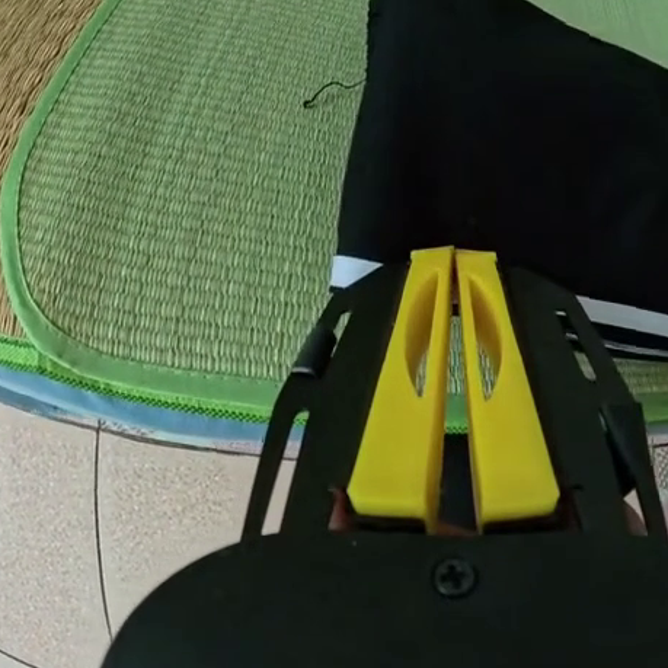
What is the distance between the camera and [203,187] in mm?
210

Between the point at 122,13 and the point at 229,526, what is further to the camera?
the point at 229,526

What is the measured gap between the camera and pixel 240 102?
21.8cm

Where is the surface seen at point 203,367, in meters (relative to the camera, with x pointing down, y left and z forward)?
(0.017, 0.065, 0.204)

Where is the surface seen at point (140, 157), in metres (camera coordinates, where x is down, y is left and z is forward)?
(-0.091, 0.113, 0.209)

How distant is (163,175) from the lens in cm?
21.0

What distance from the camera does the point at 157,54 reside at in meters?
0.214

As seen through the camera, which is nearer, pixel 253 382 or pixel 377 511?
pixel 377 511

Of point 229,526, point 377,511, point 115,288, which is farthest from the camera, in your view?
point 229,526

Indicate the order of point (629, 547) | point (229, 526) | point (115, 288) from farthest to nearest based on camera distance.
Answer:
point (229, 526)
point (115, 288)
point (629, 547)

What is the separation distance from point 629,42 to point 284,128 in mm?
367

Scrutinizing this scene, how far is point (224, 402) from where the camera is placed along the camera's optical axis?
0.205 metres

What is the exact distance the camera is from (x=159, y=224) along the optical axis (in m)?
0.207

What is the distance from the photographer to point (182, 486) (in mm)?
725

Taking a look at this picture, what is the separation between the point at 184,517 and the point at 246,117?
0.719 metres

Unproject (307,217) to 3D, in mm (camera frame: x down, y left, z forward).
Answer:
(-60, 15, 214)

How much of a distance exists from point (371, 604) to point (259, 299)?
0.171 meters

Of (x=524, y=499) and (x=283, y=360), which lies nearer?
(x=524, y=499)

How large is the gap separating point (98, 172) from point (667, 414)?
401 millimetres

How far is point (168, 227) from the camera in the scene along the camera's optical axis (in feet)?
0.681

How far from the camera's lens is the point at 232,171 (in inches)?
8.35
